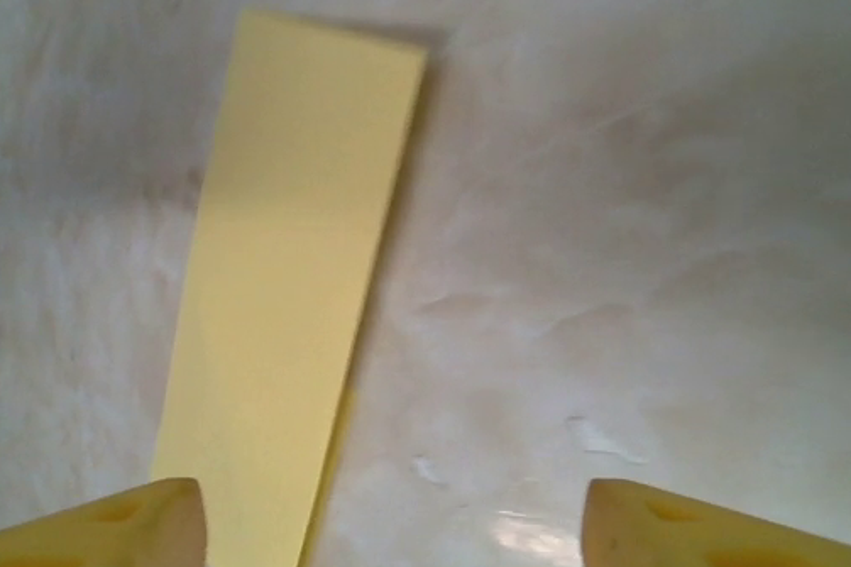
Operator here: in the gripper camera, should I jog up or down to aim at the yellow paper @ (317, 109)? Answer: Up.
left or right for the yellow paper @ (317, 109) Answer: Left.
